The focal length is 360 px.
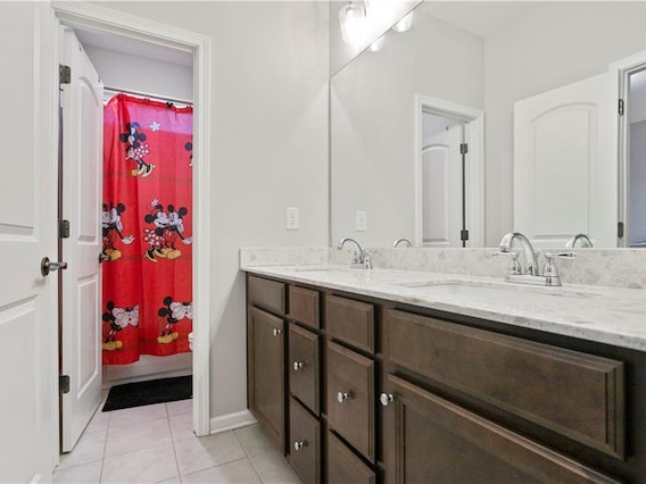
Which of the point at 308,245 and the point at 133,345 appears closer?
the point at 308,245

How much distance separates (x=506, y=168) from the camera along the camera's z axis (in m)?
1.27

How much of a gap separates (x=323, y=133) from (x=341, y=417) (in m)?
1.57

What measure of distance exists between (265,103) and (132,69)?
1.33 metres

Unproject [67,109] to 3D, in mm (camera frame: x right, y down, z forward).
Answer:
(-1167, -605, 1644)

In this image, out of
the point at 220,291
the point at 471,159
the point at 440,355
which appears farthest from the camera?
the point at 220,291

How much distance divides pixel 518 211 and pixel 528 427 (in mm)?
829

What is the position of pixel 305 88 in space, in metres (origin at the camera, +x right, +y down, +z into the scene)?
(-0.10, -0.88, 2.07)

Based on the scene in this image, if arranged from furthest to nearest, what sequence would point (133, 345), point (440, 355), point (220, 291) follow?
1. point (133, 345)
2. point (220, 291)
3. point (440, 355)

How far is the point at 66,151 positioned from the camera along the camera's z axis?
164cm

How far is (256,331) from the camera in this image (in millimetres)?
1732

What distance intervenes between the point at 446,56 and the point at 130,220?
2.15 meters

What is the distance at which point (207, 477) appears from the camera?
56.7 inches

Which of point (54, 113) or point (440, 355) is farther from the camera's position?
point (54, 113)

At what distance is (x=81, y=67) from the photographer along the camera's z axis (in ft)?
5.80

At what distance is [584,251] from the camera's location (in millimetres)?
1046

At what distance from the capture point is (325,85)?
2.14m

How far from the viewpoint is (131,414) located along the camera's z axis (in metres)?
2.00

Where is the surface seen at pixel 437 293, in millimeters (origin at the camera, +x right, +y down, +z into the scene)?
(286, 129, 907)

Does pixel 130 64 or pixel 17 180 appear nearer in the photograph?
pixel 17 180

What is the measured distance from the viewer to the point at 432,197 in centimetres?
159

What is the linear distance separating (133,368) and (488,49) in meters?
2.76

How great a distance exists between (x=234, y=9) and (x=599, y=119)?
1.72 metres
